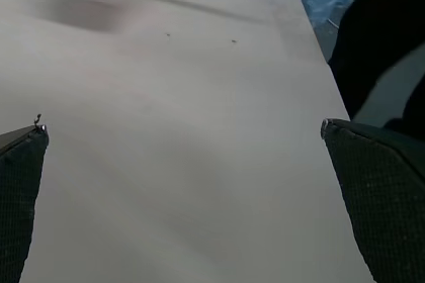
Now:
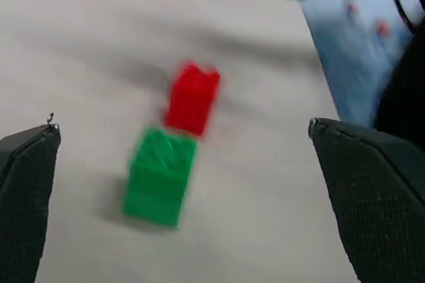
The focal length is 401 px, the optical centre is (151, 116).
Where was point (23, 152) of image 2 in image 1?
on the gripper
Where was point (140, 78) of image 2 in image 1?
out of view
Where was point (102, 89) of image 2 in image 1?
out of view
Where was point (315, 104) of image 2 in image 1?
out of view
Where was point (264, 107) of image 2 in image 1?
out of view
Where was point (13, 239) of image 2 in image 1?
on the gripper
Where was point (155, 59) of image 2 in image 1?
out of view
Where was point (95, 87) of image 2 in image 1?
out of view
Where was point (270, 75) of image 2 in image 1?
out of view
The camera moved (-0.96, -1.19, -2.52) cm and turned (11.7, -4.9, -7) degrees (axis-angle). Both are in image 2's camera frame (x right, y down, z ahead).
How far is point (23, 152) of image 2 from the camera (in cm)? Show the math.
In image 1: it moves with the camera, so can't triangulate
Depth: about 7.9 cm
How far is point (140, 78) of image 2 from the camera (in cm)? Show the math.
In image 1: out of view, so can't triangulate
Depth: about 34.3 cm
